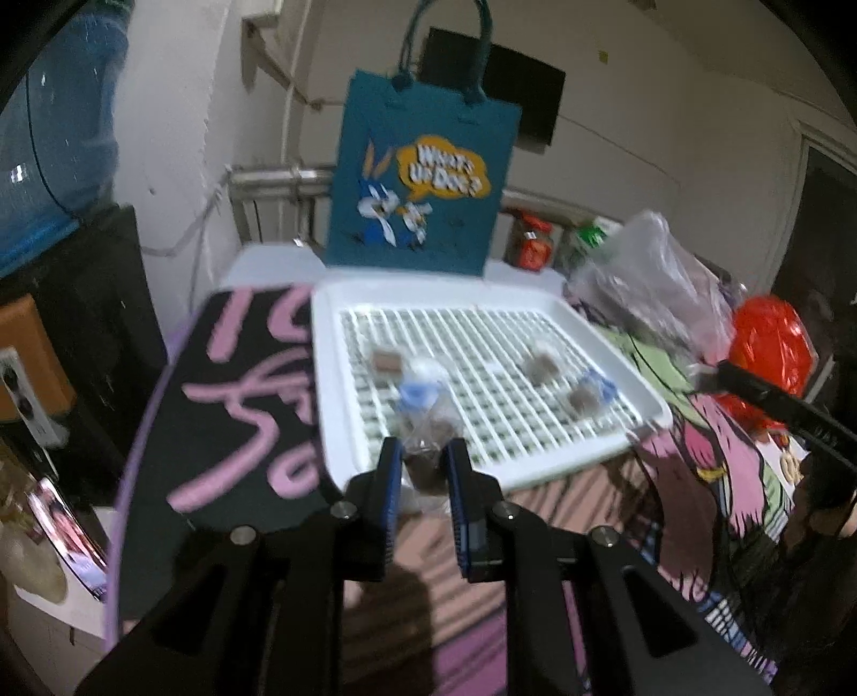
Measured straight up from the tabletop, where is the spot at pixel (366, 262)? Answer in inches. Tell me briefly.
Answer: The spot at pixel (366, 262) is 0.0 inches above the tabletop.
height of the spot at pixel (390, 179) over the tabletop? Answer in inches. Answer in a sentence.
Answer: Measured up from the tabletop, the spot at pixel (390, 179) is at 5.1 inches.
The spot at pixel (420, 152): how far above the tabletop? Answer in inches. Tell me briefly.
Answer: The spot at pixel (420, 152) is 6.9 inches above the tabletop.
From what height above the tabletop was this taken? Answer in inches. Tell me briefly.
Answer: The camera is 7.3 inches above the tabletop.
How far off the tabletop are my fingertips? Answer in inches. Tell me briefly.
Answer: The tool tip's height over the tabletop is 3.2 inches.
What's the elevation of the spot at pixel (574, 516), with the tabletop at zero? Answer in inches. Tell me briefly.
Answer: The spot at pixel (574, 516) is 0.0 inches above the tabletop.
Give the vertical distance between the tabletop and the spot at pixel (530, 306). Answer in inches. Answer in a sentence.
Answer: Relative to the tabletop, the height of the spot at pixel (530, 306) is 0.6 inches.
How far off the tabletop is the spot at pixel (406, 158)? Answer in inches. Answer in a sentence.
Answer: Relative to the tabletop, the height of the spot at pixel (406, 158) is 6.4 inches.
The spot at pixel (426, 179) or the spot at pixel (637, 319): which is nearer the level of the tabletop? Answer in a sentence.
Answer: Of the spot at pixel (426, 179) and the spot at pixel (637, 319), the spot at pixel (637, 319) is lower.
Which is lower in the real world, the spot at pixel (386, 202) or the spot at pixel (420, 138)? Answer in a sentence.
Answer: Of the spot at pixel (386, 202) and the spot at pixel (420, 138), the spot at pixel (386, 202) is lower.
